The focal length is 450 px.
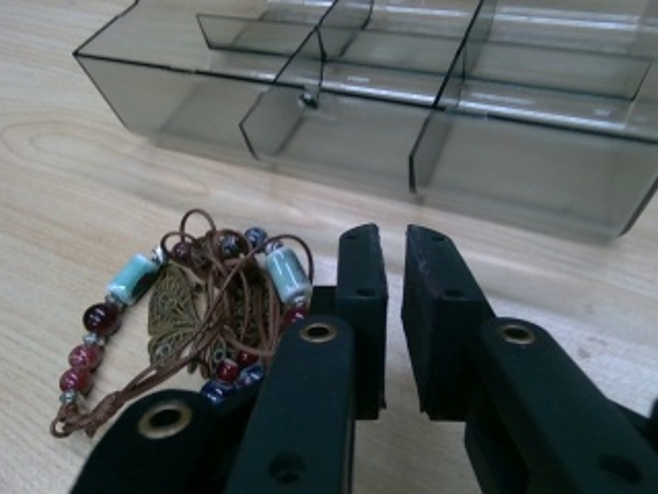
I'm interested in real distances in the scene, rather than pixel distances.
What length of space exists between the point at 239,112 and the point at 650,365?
0.455ft

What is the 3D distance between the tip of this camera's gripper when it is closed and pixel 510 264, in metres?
0.046

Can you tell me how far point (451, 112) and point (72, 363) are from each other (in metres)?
0.127

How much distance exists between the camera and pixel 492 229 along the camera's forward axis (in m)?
0.141

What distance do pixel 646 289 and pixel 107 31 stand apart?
19.5 centimetres

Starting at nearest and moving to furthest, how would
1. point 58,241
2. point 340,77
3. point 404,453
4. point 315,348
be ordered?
point 315,348, point 404,453, point 58,241, point 340,77

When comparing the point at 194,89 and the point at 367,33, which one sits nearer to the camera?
the point at 194,89

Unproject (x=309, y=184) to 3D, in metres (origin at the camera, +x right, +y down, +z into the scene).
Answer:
(-0.007, -0.023, 0.166)

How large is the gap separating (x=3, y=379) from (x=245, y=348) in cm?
8.3

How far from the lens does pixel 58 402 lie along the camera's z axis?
0.134m

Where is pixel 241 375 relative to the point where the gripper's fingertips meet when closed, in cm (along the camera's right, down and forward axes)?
(-3.8, 2.6, 0.4)

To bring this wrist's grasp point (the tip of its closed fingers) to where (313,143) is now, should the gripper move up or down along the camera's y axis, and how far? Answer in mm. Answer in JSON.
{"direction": "up", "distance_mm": 42}

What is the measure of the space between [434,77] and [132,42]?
12.1 cm

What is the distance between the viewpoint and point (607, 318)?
0.390 ft

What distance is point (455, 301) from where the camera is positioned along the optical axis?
0.236 ft

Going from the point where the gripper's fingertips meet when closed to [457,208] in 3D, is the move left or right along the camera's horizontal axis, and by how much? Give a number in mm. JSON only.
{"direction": "right", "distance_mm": 28}

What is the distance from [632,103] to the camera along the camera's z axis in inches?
6.22

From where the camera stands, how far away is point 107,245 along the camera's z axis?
0.166 metres

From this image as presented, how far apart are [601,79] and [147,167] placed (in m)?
0.187

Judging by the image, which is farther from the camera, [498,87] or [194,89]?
[498,87]

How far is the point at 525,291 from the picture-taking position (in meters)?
0.128

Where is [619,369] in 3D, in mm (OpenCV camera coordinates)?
(75, 32, 111)

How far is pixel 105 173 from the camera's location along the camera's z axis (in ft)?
0.622

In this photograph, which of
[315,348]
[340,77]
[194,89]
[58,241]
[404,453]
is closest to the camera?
[315,348]

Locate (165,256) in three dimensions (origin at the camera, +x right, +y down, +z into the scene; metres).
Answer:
(-0.054, 0.003, 0.152)

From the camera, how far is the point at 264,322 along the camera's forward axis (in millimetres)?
131

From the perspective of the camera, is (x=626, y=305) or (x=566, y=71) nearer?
(x=626, y=305)
